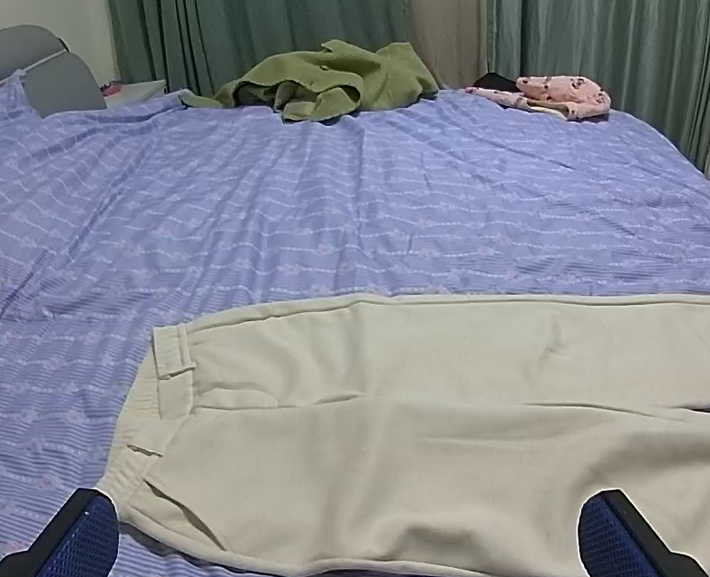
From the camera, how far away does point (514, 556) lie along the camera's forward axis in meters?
0.45

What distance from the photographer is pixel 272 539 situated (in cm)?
49.0

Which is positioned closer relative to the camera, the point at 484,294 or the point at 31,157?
the point at 484,294

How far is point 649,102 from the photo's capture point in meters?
2.29

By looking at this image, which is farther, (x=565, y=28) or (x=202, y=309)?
(x=565, y=28)

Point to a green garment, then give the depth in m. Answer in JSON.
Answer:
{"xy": [327, 79], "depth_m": 1.517}

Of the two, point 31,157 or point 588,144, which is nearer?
point 31,157

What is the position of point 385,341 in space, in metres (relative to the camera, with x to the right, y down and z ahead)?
(0.038, 0.065, 0.687)

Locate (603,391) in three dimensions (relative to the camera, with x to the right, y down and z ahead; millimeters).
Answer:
(296, 118, 610)

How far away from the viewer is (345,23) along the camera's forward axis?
2316 mm

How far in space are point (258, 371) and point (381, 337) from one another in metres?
0.16

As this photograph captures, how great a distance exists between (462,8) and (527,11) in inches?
11.44

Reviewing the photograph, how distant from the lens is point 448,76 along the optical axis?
235.3cm

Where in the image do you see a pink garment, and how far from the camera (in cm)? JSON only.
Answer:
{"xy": [545, 93], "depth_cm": 161.6}

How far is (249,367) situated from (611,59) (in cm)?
236.5

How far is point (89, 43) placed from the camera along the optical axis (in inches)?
90.10

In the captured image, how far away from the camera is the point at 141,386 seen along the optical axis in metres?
0.66

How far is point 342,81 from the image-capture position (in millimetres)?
1508

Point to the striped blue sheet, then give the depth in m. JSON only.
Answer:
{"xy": [265, 229], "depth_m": 0.936}

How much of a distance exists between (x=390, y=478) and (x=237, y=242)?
51.6cm
